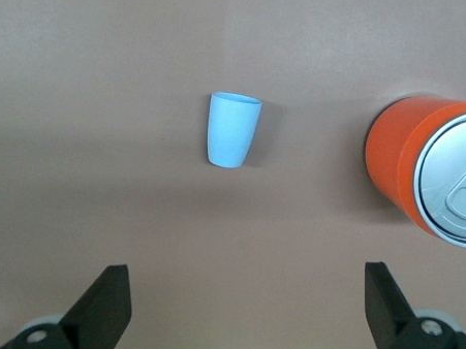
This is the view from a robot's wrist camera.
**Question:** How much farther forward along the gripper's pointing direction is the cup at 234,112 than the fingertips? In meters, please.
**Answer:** 0.432 m

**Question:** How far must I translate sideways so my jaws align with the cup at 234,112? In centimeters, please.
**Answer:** left 4.4 cm

